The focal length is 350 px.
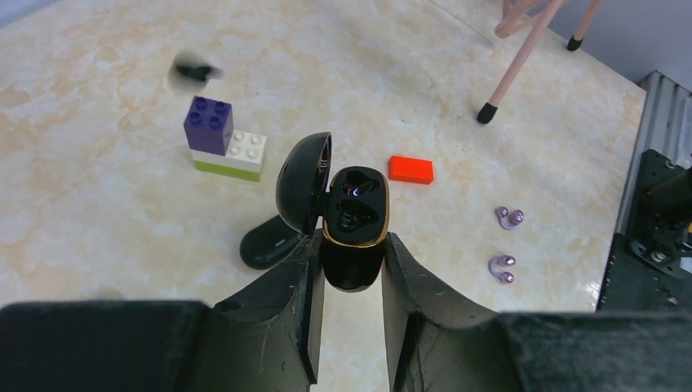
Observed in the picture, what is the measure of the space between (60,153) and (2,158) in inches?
1.70

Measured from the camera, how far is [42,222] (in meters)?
0.30

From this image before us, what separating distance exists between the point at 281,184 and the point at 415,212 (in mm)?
297

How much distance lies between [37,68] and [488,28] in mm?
608

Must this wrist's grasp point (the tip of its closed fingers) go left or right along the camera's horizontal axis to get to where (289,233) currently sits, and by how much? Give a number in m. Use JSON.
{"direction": "left", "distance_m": 0.057}

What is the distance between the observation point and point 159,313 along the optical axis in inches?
1.33

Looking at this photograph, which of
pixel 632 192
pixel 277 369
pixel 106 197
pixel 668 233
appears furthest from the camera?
pixel 632 192

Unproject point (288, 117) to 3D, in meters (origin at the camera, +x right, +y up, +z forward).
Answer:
(-0.073, 0.091, 0.409)

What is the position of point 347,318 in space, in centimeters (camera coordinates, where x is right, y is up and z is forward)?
(-0.4, -11.4, 32.7)

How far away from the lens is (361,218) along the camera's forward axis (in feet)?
0.40

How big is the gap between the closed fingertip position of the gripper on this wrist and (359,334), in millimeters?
205

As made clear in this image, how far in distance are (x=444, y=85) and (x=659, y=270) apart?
1.173 ft

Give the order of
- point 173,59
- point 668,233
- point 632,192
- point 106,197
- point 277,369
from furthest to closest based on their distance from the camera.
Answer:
point 632,192, point 668,233, point 173,59, point 106,197, point 277,369

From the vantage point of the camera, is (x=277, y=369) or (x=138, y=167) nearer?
(x=277, y=369)

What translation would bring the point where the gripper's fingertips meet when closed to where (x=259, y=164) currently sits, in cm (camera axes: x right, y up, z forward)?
(-8.8, 4.9, 18.6)

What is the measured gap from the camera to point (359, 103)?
0.44 m

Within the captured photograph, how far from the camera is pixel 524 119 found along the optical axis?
0.50 m

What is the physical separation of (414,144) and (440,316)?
0.38 metres

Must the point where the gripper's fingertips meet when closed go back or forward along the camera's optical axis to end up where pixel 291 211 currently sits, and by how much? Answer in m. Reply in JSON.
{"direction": "back", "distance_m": 0.039}

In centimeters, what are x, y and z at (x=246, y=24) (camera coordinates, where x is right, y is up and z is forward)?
(-13.6, 22.2, 45.5)

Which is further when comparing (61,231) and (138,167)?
(138,167)

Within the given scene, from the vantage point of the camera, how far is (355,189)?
13.3cm

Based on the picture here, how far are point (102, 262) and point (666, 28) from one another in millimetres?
869

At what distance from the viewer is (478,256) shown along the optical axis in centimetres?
38.9

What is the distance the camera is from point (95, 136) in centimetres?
34.5

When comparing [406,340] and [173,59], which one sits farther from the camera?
[173,59]

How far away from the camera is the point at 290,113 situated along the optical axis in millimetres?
412
